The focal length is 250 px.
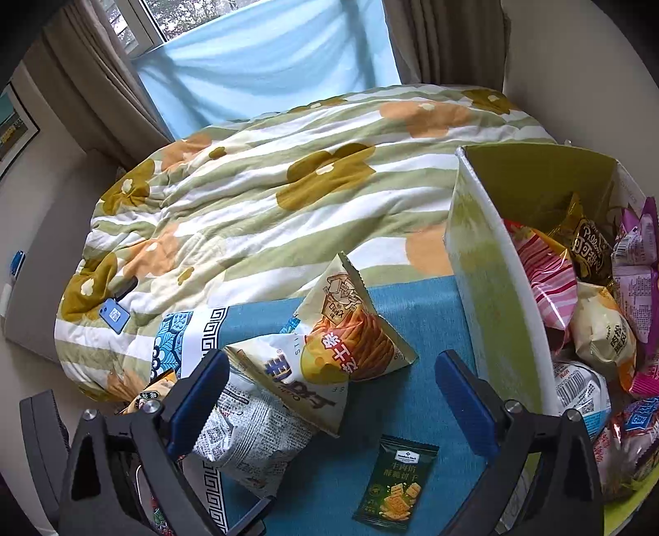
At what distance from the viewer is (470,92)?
0.686 meters

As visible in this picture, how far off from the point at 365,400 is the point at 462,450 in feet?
0.336

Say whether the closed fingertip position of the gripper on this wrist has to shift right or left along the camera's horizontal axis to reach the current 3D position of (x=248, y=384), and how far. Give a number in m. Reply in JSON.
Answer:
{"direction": "left", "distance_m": 0.066}

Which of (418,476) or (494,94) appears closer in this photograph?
(418,476)

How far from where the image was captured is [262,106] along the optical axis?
100.0 centimetres

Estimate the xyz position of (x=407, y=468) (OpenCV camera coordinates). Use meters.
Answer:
(0.063, 0.154, 0.160)

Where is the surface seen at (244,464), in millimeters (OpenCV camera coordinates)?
(-66, 139, 146)

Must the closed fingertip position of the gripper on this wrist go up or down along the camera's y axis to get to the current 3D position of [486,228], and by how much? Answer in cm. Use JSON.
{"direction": "up", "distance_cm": 6.7}

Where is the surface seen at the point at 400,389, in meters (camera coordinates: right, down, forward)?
(0.061, 0.095, 0.201)

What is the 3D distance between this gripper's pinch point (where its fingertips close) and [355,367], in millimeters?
41

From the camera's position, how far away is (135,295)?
58.4 cm

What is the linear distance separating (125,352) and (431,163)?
3.178 feet

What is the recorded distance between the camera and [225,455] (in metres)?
0.143

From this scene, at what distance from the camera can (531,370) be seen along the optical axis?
0.085 meters

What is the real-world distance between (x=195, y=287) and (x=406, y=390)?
21.43 inches

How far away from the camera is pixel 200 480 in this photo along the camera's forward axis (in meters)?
0.191

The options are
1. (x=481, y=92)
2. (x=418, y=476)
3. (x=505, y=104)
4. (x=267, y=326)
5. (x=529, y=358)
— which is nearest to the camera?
(x=529, y=358)

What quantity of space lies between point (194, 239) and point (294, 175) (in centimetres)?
33.0

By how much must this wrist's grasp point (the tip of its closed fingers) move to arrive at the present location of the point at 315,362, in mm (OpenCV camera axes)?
(-11, 16, 29)

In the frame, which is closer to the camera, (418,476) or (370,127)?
(418,476)

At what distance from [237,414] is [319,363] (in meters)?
0.078

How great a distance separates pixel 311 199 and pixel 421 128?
1.286 ft

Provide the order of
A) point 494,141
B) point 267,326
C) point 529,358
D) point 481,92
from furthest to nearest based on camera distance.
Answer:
point 481,92 > point 494,141 > point 267,326 > point 529,358

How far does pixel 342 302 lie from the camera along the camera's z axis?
0.600ft

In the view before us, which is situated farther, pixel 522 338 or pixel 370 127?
pixel 370 127

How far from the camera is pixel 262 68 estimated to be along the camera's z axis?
837mm

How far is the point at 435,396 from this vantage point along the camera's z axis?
0.190 metres
